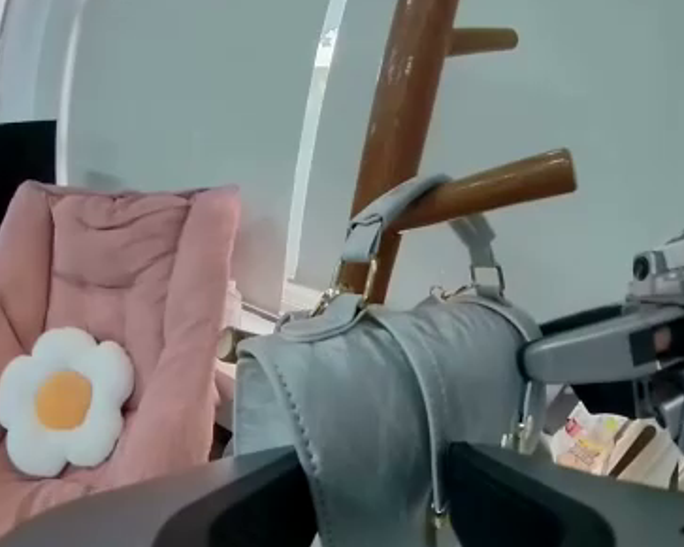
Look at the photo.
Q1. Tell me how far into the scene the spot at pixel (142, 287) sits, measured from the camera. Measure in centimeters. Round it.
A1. It's about 63cm away.

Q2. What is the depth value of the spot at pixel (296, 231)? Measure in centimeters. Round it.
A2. Maybe 75cm.

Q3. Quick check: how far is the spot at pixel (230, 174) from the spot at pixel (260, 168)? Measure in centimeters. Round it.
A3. 11cm

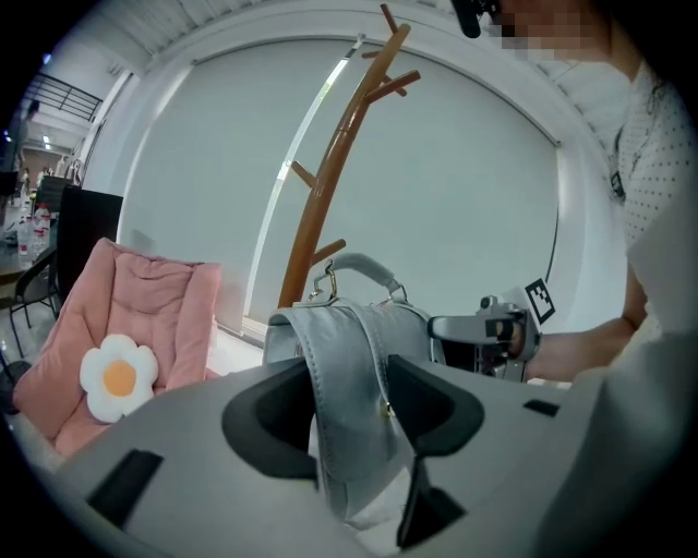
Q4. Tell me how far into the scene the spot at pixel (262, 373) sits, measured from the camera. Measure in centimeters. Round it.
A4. It's about 7cm away.

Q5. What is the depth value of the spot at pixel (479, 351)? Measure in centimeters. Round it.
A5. Maybe 18cm.

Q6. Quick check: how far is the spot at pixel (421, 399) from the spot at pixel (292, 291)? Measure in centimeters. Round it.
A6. 20cm

